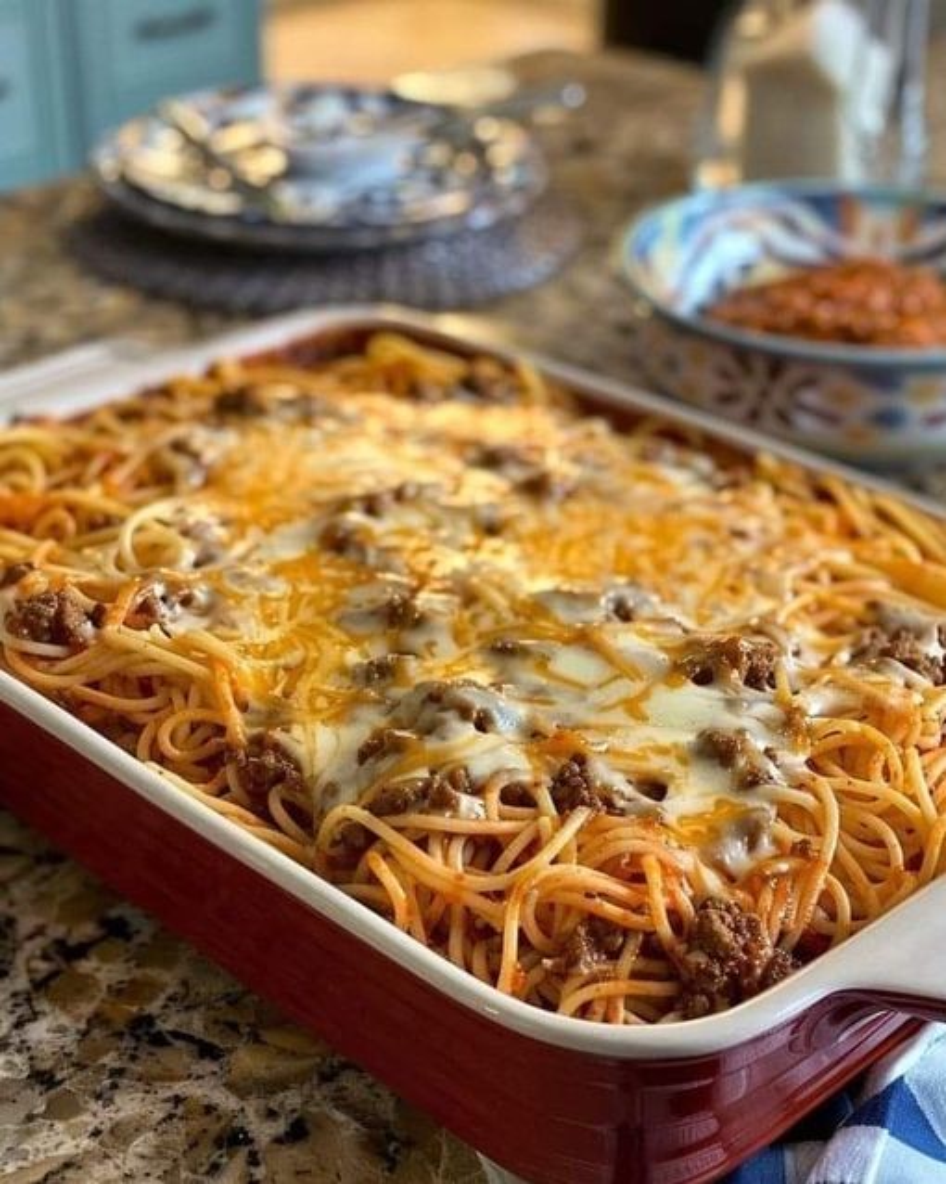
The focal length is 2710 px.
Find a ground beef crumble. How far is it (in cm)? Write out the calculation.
Location: (728, 960)
Opposite edges: (685, 1016), (757, 917)
Apparent span = √((757 − 685)² + (1016 − 917)²) = 122 px
Physical span ≈ 3.9 cm
Distance = focal length × physical span ÷ apparent span = 2710 × 3.9 ÷ 122 = 86.6 cm
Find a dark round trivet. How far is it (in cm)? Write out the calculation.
Location: (332, 275)
Opposite edges: (91, 268), (574, 249)
Apparent span = √((574 − 91)² + (268 − 249)²) = 483 px
Physical span ≈ 24.5 cm
Distance = focal length × physical span ÷ apparent span = 2710 × 24.5 ÷ 483 = 137.5 cm
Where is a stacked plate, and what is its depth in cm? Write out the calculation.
Location: (316, 167)
Opposite edges: (93, 164), (542, 171)
Apparent span = √((542 − 93)² + (171 − 164)²) = 449 px
Physical span ≈ 23.4 cm
Distance = focal length × physical span ÷ apparent span = 2710 × 23.4 ÷ 449 = 141.2 cm
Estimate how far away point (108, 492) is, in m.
1.083
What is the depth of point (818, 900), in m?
0.904
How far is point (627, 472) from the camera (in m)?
1.103
